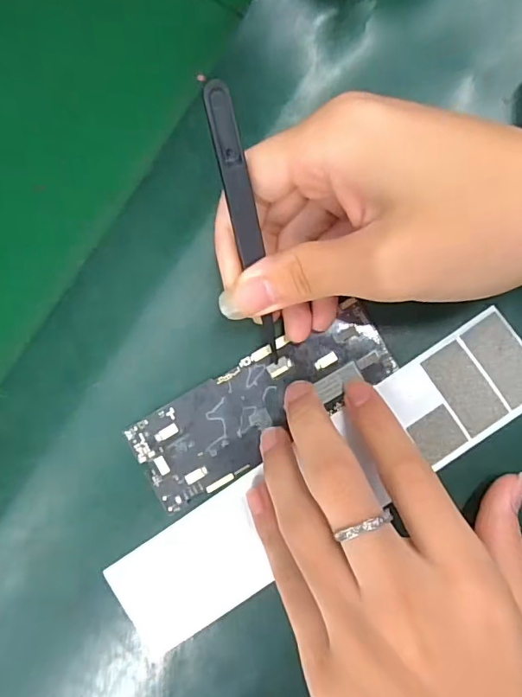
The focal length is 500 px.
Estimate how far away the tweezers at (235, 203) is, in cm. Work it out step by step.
Edges: (212, 80), (276, 359)
True size across the line of sight ≈ 11.2 cm
Apparent size = √((276 − 212)² + (359 − 80)²) = 286 px
Distance = focal length × true size / apparent size = 500 × 11.2 / 286 = 19.6 cm
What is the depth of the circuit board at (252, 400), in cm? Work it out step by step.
Edges: (148, 476), (378, 331)
True size across the line of sight ≈ 12.6 cm
Apparent size = √((378 − 148)² + (476 − 331)²) = 272 px
Distance = focal length × true size / apparent size = 500 × 12.6 / 272 = 23.2 cm
